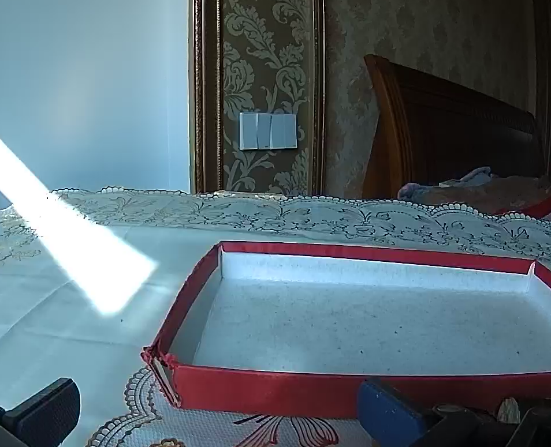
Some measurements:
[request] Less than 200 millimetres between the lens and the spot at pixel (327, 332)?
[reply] No
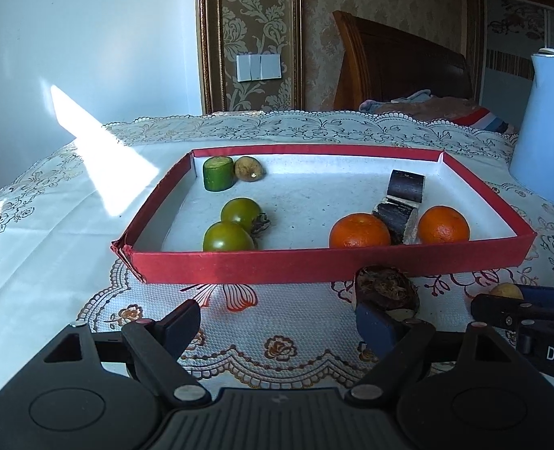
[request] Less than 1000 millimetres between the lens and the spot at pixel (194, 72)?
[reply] Yes
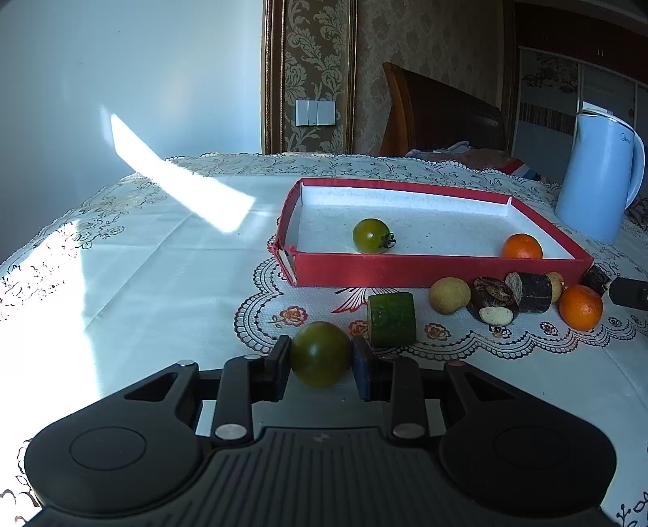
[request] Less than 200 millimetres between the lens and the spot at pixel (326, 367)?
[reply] Yes
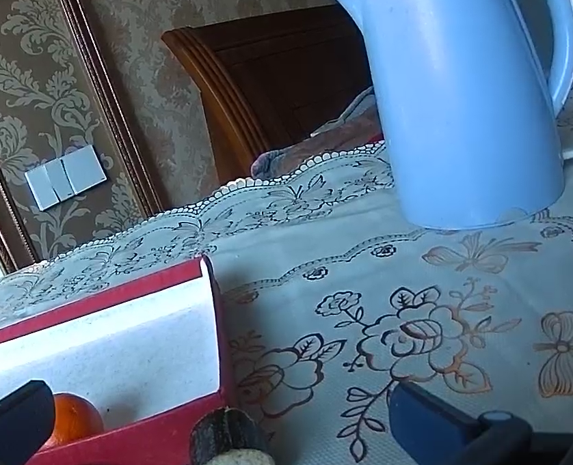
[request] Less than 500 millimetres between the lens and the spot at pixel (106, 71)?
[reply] No
